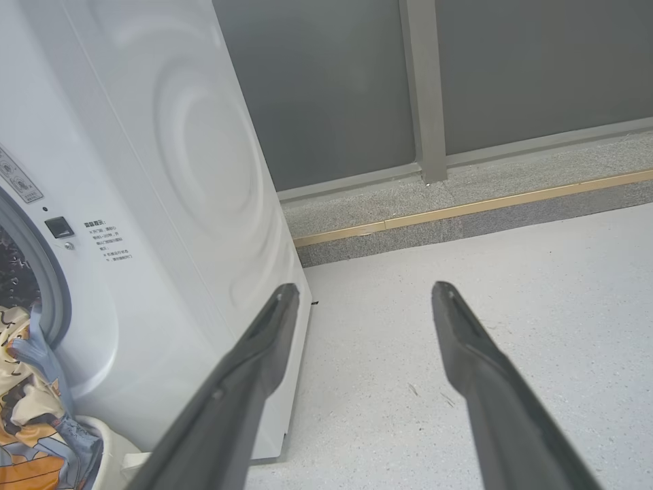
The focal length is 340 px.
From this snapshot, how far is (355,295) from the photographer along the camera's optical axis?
0.95 metres

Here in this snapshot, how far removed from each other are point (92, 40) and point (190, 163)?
0.551 feet

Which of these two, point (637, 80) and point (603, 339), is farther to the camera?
point (637, 80)

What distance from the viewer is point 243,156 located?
2.149ft

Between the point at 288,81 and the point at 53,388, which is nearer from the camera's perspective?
the point at 53,388

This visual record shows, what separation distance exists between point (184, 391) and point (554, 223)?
108.7cm

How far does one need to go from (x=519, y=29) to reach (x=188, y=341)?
4.230ft

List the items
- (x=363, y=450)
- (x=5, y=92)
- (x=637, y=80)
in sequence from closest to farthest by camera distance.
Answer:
(x=5, y=92) < (x=363, y=450) < (x=637, y=80)

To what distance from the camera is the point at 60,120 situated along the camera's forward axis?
31.6 cm

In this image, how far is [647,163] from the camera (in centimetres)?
92.7

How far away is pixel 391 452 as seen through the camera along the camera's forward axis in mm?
554

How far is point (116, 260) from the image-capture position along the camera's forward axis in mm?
388

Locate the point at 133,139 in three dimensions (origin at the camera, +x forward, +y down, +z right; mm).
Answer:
(382, -113, -206)

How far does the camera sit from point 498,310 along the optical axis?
0.75 meters

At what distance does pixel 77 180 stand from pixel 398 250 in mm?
891

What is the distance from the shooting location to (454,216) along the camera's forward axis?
3.357ft

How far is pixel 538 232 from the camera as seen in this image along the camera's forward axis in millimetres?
972

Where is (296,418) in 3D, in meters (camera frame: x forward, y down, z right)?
(0.660, 0.339, -0.057)

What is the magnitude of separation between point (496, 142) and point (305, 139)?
2.354ft

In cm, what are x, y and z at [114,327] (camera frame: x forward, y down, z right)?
(44.9, 10.4, -26.5)

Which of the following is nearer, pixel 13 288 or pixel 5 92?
pixel 5 92

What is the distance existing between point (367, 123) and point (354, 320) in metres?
0.72

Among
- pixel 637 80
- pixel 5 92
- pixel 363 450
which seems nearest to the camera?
pixel 5 92
